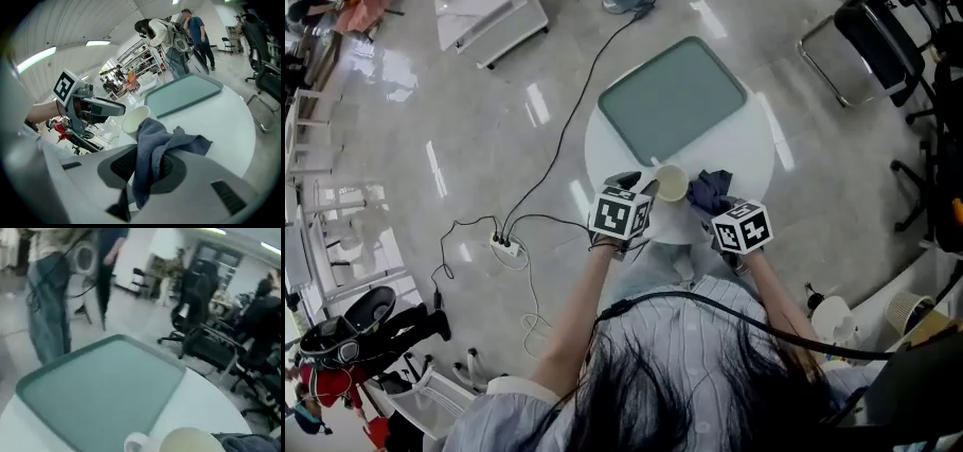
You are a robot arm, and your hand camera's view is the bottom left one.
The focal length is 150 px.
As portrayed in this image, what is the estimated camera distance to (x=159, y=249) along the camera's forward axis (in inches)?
146.56

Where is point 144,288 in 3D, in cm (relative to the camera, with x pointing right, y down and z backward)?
(8.6, -125.9, -378.6)

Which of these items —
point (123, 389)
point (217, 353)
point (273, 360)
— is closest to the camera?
point (123, 389)

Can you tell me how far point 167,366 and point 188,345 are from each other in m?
0.797

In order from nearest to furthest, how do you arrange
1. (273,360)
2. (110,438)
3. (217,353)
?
1. (110,438)
2. (217,353)
3. (273,360)

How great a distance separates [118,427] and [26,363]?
1365 millimetres

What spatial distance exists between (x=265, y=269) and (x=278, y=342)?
3.101 m

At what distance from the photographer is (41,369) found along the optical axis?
27.6 centimetres

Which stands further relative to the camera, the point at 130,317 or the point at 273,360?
the point at 130,317

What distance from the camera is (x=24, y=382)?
0.239 meters

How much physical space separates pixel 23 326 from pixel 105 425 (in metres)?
2.047

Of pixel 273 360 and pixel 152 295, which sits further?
pixel 152 295

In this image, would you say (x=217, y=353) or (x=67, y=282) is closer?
(x=67, y=282)

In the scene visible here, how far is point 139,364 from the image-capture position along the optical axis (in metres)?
0.385

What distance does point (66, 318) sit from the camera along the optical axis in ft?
3.190

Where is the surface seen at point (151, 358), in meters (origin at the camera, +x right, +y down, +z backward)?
(0.030, 0.051, -0.423)

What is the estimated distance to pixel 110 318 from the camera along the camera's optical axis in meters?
2.417

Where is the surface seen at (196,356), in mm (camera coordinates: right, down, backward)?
(432, 115, -1128)

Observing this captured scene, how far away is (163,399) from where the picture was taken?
292mm

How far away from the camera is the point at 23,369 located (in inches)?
43.75

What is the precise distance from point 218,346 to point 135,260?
3.481 m

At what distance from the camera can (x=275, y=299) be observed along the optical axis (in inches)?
45.31

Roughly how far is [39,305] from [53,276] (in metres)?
0.173
